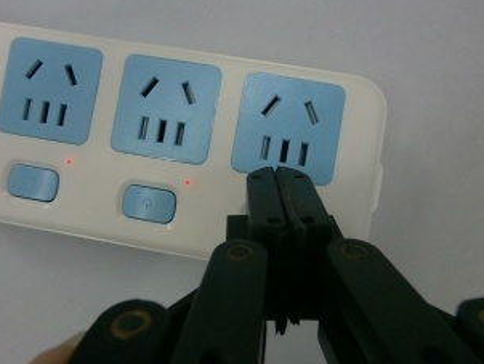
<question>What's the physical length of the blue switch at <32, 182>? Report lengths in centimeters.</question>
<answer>1.8</answer>
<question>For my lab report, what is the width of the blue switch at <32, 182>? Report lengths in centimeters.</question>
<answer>1.1</answer>
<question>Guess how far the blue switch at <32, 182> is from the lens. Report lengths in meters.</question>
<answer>0.121</answer>
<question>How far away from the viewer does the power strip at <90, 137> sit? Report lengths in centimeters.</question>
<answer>12.0</answer>
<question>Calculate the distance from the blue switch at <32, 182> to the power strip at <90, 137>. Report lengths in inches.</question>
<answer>1.0</answer>
